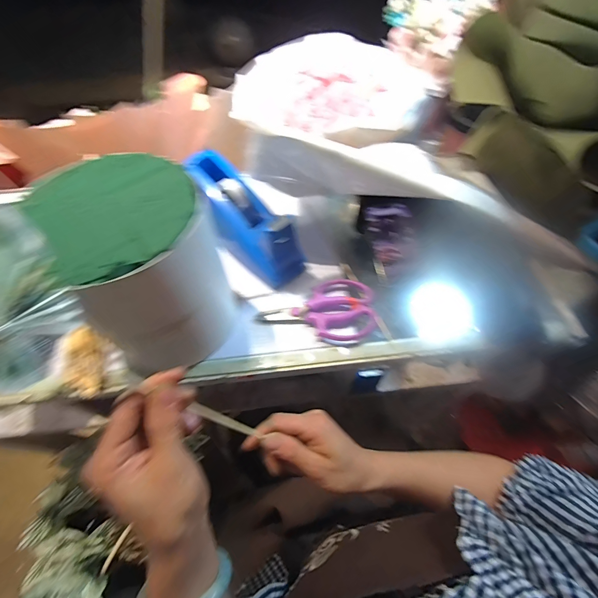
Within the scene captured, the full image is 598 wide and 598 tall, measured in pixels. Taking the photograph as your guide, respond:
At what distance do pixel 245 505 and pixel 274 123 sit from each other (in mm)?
845

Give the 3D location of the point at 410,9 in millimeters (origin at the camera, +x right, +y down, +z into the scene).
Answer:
(373, -968, 1042)

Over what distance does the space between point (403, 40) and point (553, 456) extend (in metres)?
1.469

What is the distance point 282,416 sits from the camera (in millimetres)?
296

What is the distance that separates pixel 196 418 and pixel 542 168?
2.441 ft

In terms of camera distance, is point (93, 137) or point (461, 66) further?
point (93, 137)

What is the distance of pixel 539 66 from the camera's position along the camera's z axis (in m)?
0.449

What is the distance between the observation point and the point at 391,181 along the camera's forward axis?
38.3 centimetres

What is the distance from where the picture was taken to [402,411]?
1.034 m

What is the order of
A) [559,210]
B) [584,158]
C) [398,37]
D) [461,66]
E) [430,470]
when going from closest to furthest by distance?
[430,470]
[584,158]
[461,66]
[559,210]
[398,37]

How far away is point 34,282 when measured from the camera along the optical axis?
162 mm

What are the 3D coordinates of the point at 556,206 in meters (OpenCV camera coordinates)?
(0.532, -0.191, 0.643)

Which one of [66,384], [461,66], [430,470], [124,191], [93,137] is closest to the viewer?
[124,191]

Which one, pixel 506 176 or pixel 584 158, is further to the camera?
pixel 506 176

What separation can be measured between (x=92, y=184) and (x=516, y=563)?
447 millimetres

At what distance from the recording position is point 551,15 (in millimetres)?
391

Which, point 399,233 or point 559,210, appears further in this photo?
point 559,210

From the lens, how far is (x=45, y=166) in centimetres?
72.8

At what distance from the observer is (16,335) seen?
15.8 cm

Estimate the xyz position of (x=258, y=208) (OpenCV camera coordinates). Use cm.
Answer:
(-5.8, -13.0, 44.7)

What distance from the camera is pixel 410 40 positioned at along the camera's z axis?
1122mm

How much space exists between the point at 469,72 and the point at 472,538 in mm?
638
